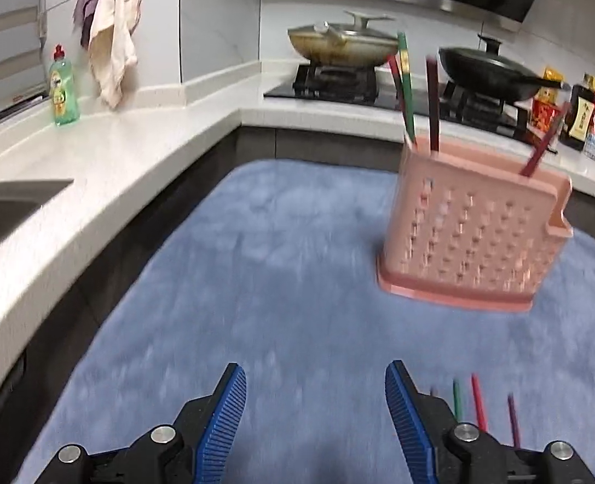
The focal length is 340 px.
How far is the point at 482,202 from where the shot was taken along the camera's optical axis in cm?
24.8

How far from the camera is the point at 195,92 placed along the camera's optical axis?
72.4 centimetres

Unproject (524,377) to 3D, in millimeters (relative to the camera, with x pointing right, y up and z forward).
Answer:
(207, -118, 237)

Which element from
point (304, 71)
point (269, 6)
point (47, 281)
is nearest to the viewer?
point (47, 281)

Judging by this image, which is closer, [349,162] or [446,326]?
[446,326]

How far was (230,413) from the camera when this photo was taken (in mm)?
94

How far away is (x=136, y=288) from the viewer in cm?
31.2

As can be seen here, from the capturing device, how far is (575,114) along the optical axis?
74.1 cm

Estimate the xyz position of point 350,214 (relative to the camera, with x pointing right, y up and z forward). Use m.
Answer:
(0.068, 0.037, 0.437)

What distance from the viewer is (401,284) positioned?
0.32 m

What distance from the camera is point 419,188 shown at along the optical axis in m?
0.26

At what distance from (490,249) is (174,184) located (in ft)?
1.40

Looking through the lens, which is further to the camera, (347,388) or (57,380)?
(57,380)

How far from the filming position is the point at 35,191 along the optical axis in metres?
0.38

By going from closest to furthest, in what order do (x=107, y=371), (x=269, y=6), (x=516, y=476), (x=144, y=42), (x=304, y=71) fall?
(x=516, y=476), (x=107, y=371), (x=144, y=42), (x=304, y=71), (x=269, y=6)

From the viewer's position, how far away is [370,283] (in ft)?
1.09

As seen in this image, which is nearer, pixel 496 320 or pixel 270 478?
pixel 270 478

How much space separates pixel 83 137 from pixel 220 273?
511 millimetres

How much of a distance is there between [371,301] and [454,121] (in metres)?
0.62

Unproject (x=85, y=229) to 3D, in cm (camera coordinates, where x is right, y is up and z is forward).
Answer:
(-22.2, 1.8, 30.3)

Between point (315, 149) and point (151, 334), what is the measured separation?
556 mm

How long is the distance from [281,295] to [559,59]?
1.38m

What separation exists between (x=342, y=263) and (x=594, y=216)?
2.554 feet
